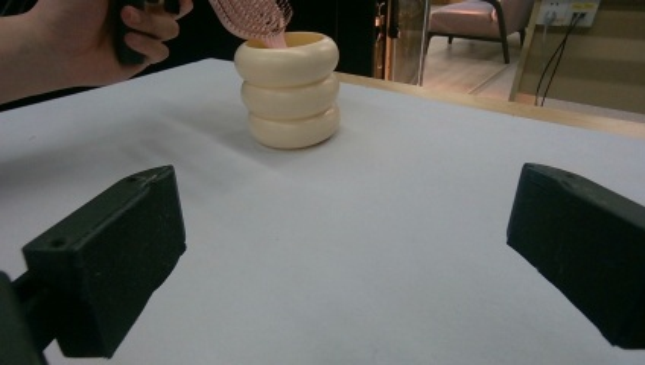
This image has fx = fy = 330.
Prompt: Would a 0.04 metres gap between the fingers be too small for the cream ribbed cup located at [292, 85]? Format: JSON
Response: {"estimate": true}

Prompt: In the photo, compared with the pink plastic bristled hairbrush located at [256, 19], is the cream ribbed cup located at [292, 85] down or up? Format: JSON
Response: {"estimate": "down"}

